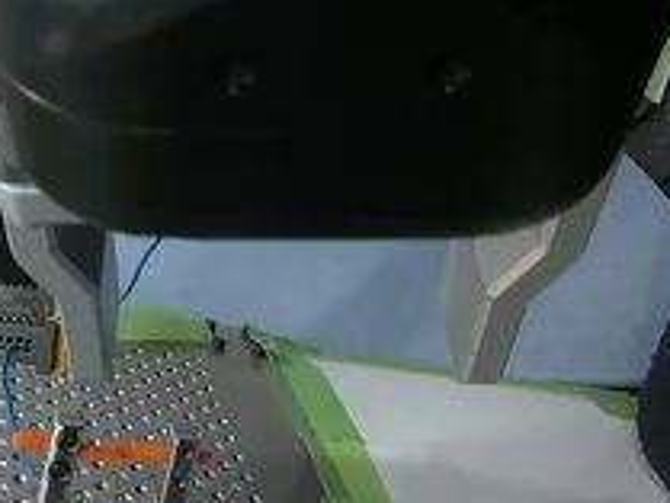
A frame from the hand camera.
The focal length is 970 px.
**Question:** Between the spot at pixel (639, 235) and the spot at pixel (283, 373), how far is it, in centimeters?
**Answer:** Roughly 50.8 cm.

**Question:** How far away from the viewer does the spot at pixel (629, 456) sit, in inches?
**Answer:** Somewhere near 28.3 in.

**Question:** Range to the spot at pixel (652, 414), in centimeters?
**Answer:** Approximately 73.1 cm.

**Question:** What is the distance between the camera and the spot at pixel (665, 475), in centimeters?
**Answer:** 71.6 cm, roughly.

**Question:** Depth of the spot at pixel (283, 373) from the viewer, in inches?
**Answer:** About 25.7 in.

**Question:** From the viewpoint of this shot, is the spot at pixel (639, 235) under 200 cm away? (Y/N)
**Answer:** Y

